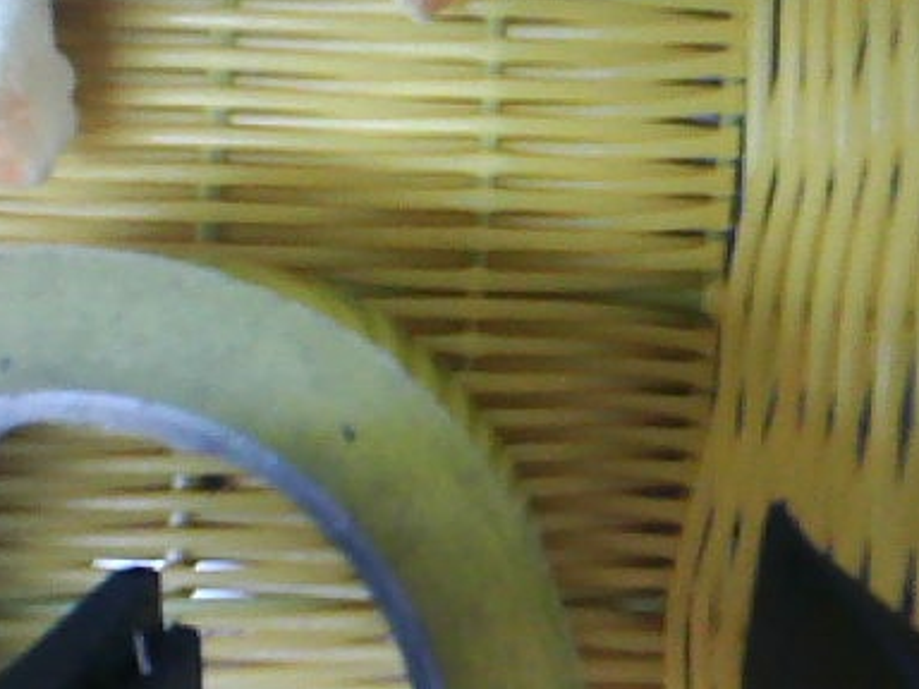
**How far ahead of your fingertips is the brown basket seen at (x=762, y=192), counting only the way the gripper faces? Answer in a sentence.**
The gripper's remaining advance to be level with the brown basket seen at (x=762, y=192) is 0.065 m.

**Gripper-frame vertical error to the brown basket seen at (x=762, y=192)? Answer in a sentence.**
The vertical component of the brown basket seen at (x=762, y=192)'s offset from the gripper axis, in the wrist image, is 0.029 m up.

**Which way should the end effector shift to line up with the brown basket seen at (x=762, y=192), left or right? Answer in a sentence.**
In the photo, the brown basket seen at (x=762, y=192) is found to the right of the gripper.

